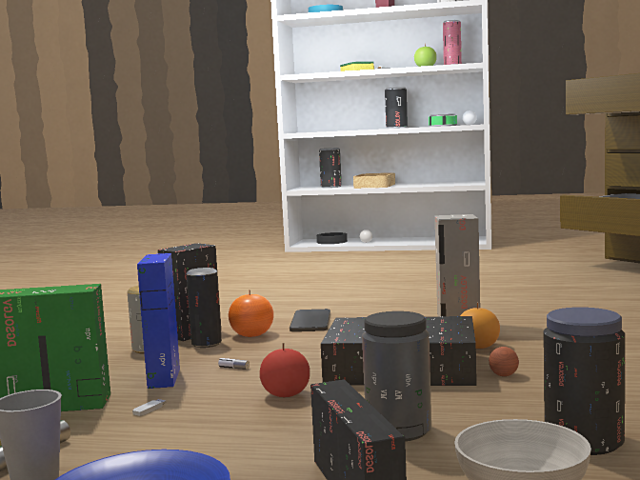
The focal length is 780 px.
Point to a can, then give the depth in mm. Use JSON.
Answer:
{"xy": [204, 307], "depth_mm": 1353}

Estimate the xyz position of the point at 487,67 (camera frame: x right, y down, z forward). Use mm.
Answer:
(473, -489, 2205)

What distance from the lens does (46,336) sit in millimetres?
1063

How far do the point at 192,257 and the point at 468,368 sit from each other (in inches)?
22.28

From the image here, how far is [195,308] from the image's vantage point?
135.5 cm

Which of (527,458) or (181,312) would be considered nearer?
(527,458)

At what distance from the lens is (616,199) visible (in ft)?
5.804

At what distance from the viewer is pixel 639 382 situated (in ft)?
3.532

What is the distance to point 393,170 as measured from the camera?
97.70 inches

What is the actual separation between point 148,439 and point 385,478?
37.8cm

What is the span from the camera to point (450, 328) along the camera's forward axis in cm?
117.2

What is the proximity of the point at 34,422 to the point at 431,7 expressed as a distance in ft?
5.725

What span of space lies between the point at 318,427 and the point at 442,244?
0.593 metres

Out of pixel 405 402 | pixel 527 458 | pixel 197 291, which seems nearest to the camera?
pixel 527 458

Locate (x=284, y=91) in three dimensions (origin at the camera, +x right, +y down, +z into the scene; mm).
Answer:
(-109, -451, 2384)

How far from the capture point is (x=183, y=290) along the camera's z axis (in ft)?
4.627

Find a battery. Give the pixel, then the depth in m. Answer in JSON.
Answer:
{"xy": [233, 364], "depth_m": 1.230}

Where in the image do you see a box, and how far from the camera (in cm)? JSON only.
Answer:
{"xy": [158, 320], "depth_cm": 114.6}

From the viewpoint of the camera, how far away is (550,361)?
33.89 inches

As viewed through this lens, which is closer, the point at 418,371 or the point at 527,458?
the point at 527,458

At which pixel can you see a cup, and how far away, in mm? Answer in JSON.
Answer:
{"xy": [30, 433], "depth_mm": 824}
